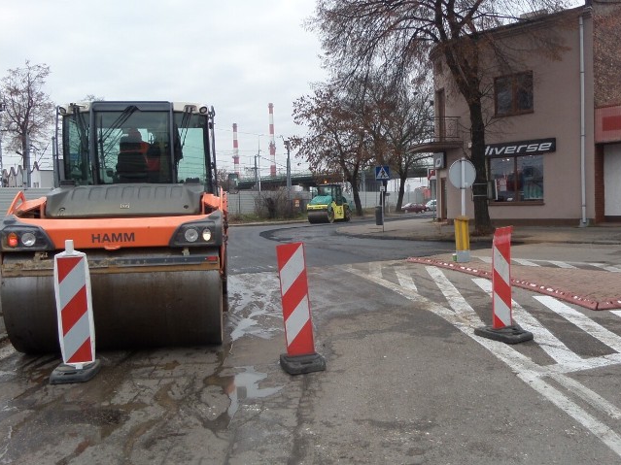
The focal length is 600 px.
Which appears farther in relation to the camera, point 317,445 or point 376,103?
point 376,103

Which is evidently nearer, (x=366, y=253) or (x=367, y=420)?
(x=367, y=420)

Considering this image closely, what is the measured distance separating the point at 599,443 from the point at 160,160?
5.72 metres

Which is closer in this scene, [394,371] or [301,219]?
[394,371]

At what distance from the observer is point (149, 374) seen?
5700 millimetres

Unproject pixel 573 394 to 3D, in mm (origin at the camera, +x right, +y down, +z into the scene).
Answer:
(2133, 1314, 4819)

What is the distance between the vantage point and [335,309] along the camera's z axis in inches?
347

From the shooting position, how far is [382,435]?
4.17 metres

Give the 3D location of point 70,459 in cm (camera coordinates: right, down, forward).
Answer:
(-154, 146, 394)

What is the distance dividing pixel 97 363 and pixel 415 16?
1762 cm

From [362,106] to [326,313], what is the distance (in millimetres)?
18350

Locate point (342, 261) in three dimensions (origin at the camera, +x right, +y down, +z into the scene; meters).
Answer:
(0.81, 0.73, 15.18)

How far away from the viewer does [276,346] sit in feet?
22.2

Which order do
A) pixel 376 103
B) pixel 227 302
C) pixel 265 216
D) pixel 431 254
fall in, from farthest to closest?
1. pixel 265 216
2. pixel 376 103
3. pixel 431 254
4. pixel 227 302

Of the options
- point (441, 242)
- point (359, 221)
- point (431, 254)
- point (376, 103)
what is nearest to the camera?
point (431, 254)

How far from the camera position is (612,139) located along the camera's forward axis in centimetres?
2192

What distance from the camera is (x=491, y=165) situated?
84.3ft

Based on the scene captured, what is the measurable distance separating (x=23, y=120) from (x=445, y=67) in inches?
1284

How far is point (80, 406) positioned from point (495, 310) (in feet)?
14.3

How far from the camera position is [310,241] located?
78.5 ft

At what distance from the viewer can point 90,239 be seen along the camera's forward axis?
5688mm

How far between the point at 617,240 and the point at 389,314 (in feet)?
40.3

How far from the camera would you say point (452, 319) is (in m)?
7.78
